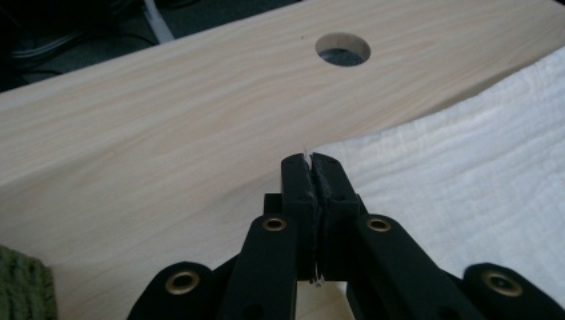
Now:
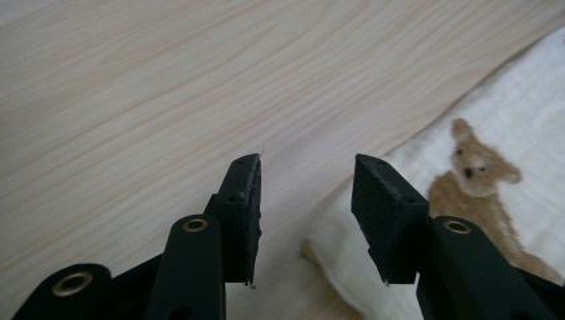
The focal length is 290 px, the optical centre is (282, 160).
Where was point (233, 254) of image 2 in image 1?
on the gripper
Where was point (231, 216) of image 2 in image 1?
on the gripper
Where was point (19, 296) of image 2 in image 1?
out of view
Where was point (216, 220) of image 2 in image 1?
on the gripper
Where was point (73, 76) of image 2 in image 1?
[190, 234]
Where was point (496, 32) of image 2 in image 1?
out of view
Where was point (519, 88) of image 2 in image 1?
out of view
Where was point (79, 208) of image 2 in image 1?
out of view
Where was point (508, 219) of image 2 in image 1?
out of view
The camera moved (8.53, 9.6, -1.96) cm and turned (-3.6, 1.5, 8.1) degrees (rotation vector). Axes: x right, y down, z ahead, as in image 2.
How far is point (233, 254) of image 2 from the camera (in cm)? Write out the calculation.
In image 1: it moves with the camera, so can't triangulate
Depth ≈ 7.5 cm
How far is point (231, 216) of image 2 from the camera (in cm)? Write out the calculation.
In image 1: it moves with the camera, so can't triangulate
Depth ≈ 7.3 cm
